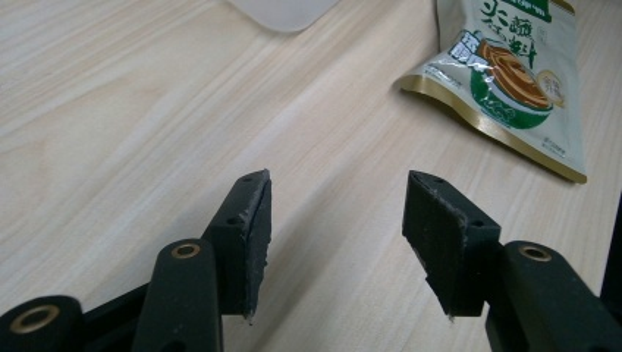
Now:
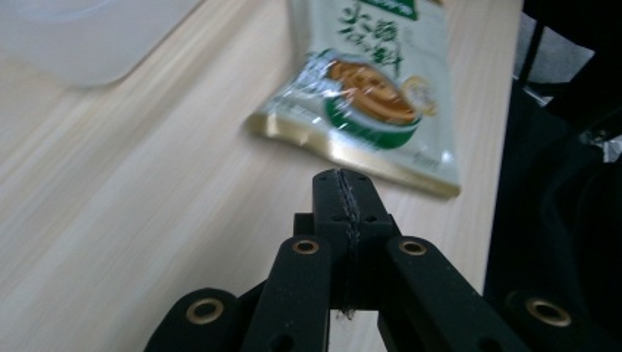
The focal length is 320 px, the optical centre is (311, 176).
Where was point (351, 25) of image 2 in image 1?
[490, 17]
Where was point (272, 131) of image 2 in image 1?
[423, 89]
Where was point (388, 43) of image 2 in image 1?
[522, 37]
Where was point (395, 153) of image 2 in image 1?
[527, 133]
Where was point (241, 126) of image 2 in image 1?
[392, 85]
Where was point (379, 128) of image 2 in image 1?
[516, 107]
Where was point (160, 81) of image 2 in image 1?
[328, 38]
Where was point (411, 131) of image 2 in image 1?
[544, 116]
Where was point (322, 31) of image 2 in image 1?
[472, 15]
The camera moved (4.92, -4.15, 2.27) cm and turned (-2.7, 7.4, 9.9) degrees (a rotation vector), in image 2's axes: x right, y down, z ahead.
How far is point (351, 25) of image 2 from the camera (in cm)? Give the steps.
In image 1: (490, 17)
Lens distortion: small
Corrected for the turn = (490, 17) rotated by (2.7, -7.4, -9.9) degrees = (414, -17)
Disparity in x = 414 - 351 = 63 px
Pixels from centre = 414 - 311 = 103 px
Depth = (focal length * move right - pixels from centre * move ahead) / disparity = (320 * 4.92 - 103 * 2.27) / 63 = (1574.4 - 233.81) / 63 = 1340.59 / 63 = 21.3 cm
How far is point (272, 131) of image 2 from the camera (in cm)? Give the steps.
In image 1: (423, 89)
Lens distortion: small
Corrected for the turn = (423, 89) rotated by (2.7, -7.4, -9.9) degrees = (363, 62)
Disparity in x = 363 - 272 = 91 px
Pixels from centre = 363 - 311 = 52 px
Depth = (focal length * move right - pixels from centre * move ahead) / disparity = (320 * 4.92 - 52 * 2.27) / 91 = (1574.4 - 118.04) / 91 = 1456.36 / 91 = 16.0 cm
